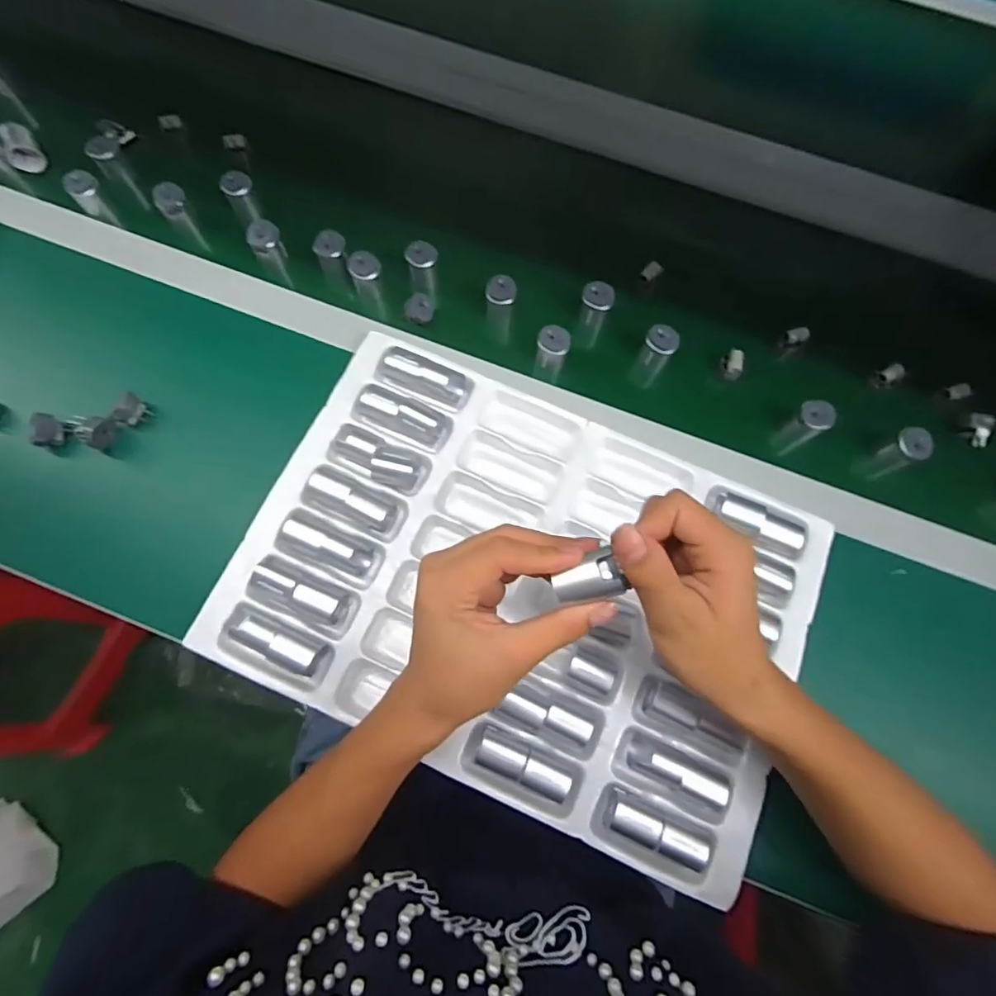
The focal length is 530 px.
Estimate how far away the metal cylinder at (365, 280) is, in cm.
54.4
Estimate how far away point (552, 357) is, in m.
0.509
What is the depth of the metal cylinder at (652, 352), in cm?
53.2
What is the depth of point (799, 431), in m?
0.503
